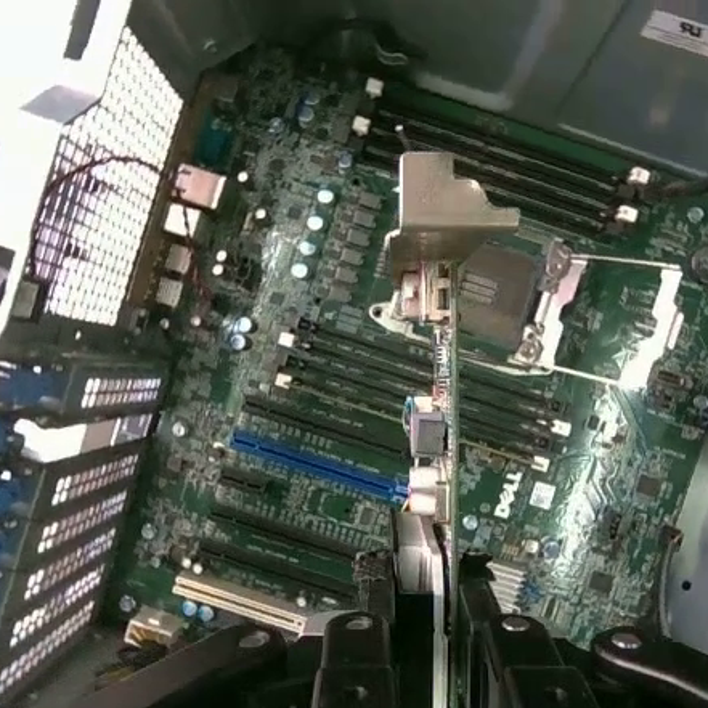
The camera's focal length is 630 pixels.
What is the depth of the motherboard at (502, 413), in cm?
33.6
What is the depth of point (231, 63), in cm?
31.5
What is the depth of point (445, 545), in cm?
14.9
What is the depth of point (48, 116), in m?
0.189
